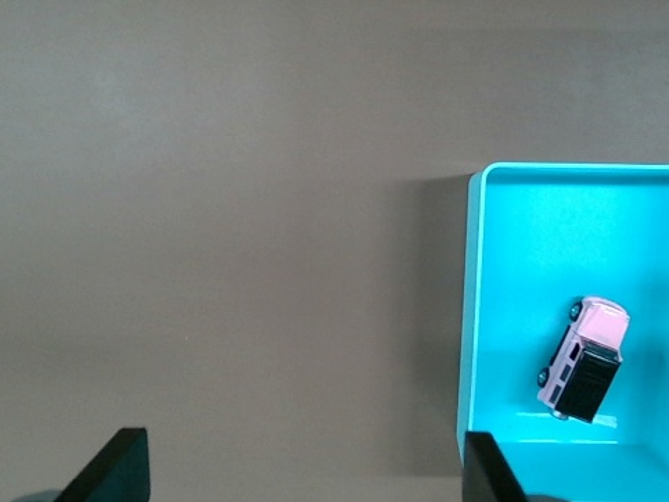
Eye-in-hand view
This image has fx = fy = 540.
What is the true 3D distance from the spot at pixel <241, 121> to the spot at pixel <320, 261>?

Somewhere around 16.2 centimeters.

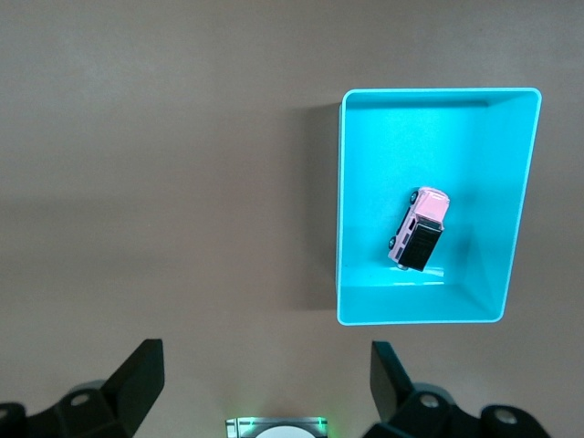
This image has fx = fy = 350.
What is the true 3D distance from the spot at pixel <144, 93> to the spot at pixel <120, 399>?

Somewhere around 47.3 centimeters.

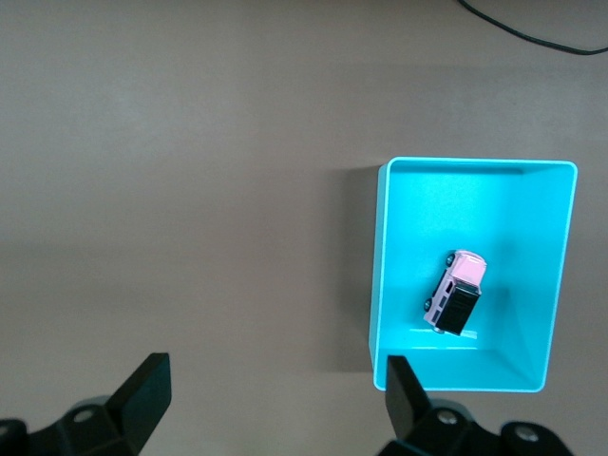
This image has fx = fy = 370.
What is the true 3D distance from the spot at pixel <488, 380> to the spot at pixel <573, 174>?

Somewhere around 28.7 centimeters.

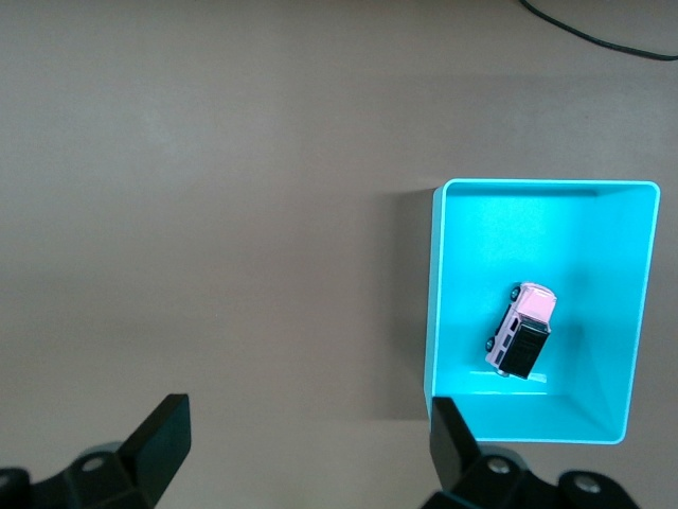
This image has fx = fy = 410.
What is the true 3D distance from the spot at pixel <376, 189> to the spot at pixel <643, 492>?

Somewhere around 58.0 centimeters.

